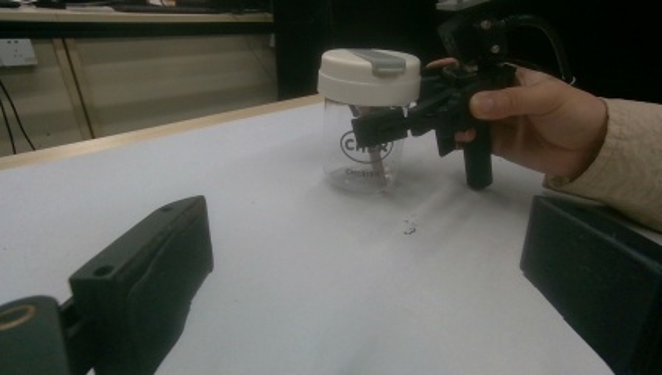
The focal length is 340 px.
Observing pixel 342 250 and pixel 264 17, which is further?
pixel 264 17

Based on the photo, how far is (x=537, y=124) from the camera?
25.8 centimetres

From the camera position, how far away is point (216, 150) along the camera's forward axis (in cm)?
37.7

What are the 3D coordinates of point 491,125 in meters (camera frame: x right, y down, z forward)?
(0.140, -0.055, 0.297)

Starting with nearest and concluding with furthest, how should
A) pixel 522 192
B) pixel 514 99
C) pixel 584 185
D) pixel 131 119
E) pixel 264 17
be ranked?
pixel 514 99 < pixel 584 185 < pixel 522 192 < pixel 131 119 < pixel 264 17

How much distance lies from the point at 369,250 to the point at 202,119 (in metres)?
0.40

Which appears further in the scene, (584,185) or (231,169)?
(231,169)

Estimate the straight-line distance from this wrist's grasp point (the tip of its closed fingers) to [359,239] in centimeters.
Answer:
14.1

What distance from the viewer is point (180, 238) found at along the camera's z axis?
0.07 metres

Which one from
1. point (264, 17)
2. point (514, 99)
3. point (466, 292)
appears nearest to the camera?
point (466, 292)

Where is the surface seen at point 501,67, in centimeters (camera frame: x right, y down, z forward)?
(13.0, -9.1, 25.6)

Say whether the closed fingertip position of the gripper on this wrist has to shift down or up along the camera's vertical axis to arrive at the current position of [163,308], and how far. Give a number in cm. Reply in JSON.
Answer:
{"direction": "down", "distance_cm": 1.7}

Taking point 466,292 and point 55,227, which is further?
point 55,227

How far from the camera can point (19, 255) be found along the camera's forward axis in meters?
0.22

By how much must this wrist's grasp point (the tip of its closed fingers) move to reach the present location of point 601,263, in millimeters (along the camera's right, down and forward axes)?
(47, 8, -43)

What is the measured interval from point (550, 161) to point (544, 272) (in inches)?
9.29

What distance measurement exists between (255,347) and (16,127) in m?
1.42

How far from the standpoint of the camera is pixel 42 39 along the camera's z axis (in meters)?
1.10

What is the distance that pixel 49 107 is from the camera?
3.863 ft

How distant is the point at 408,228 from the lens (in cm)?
26.6

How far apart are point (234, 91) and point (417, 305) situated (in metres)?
1.74

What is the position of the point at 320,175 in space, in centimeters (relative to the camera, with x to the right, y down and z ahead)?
(-1.0, -1.2, 33.9)

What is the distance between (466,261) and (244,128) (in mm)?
318

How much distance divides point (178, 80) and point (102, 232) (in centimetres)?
146.1

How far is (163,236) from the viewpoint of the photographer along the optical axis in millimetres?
70

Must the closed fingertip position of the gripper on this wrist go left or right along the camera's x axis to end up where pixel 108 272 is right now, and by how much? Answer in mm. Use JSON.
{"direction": "left", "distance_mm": 48}

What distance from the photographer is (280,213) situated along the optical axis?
10.86 inches
